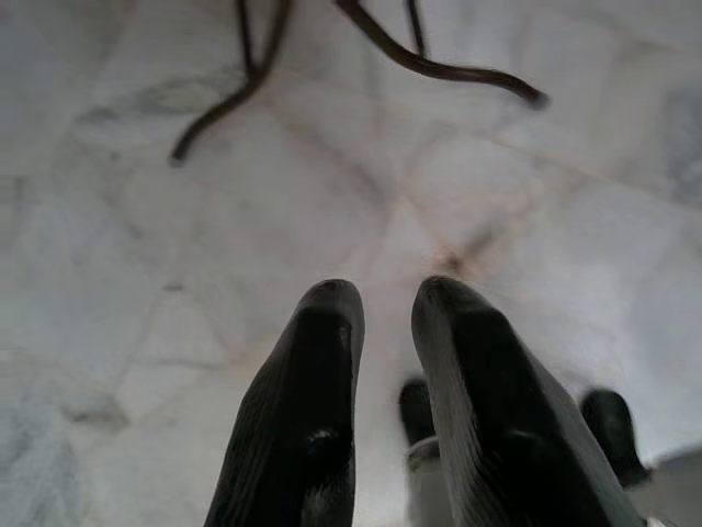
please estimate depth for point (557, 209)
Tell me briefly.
The image puts point (557, 209) at a depth of 726 mm.
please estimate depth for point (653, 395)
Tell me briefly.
The image puts point (653, 395) at a depth of 648 mm.
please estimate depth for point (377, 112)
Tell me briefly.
The image puts point (377, 112) at a depth of 815 mm.
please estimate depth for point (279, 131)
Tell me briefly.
The image puts point (279, 131) at a depth of 836 mm.
